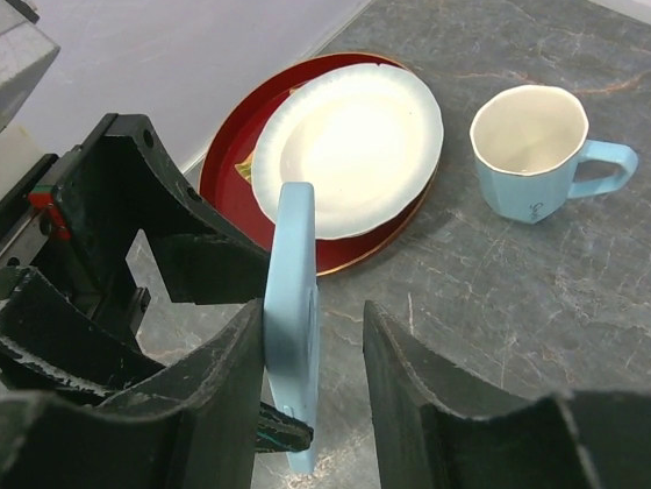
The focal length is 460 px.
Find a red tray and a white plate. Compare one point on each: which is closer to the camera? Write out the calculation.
Red tray: at (226, 189), depth: about 58.5 cm
White plate: at (358, 133), depth: about 49.7 cm
Compare the depths: 49.7 < 58.5
Closer to the camera: white plate
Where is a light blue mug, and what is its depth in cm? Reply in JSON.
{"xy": [528, 135], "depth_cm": 37.3}
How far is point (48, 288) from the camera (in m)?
0.126
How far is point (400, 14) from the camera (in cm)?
59.6
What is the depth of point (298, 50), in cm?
69.0
